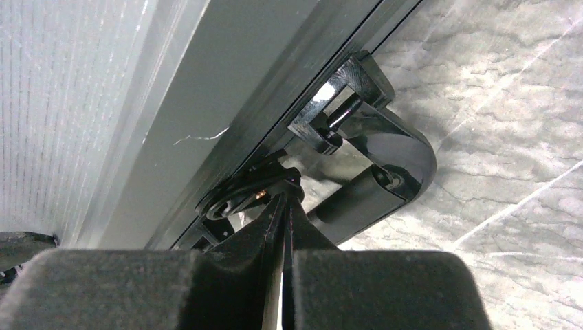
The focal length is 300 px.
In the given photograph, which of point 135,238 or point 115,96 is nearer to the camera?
point 115,96

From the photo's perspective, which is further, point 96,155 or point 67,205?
point 67,205

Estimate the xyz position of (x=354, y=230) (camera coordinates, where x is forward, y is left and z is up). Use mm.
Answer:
(151, -29, -34)

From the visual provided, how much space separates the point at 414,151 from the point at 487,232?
0.191 feet

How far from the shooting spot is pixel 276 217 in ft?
0.358

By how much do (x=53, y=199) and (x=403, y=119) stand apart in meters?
0.149

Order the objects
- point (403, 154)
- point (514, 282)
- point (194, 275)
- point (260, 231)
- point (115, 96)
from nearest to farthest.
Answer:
point (194, 275) → point (115, 96) → point (260, 231) → point (403, 154) → point (514, 282)

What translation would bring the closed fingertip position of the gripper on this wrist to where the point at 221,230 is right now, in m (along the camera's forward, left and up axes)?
(0.020, 0.037, -0.019)

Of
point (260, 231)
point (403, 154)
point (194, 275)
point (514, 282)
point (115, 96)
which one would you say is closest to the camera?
point (194, 275)

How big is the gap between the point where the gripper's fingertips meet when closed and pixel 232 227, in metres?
0.046

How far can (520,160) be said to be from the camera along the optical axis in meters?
0.119

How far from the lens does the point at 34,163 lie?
0.367 ft

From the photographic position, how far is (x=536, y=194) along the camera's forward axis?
0.120 m

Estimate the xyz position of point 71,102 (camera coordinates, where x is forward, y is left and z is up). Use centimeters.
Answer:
(8.2, 6.3, 1.7)

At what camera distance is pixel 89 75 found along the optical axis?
0.073 metres

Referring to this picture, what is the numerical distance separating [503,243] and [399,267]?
132 mm

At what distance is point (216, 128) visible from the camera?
0.072m

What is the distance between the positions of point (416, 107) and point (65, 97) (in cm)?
12.8

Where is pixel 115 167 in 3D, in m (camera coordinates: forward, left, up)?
(0.082, 0.050, -0.001)

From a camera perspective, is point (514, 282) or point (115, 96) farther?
point (514, 282)

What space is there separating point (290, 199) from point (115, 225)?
2.67 inches

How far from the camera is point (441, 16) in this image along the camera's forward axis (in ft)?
0.381

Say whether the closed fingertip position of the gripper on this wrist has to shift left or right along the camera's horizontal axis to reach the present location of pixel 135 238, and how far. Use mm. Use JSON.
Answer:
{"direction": "left", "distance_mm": 55}

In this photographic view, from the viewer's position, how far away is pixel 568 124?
0.108 m

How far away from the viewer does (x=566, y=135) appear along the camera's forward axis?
4.31 inches

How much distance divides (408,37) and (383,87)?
0.136 feet

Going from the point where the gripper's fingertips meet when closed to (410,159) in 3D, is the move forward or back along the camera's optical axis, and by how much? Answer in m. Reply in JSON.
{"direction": "back", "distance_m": 0.031}
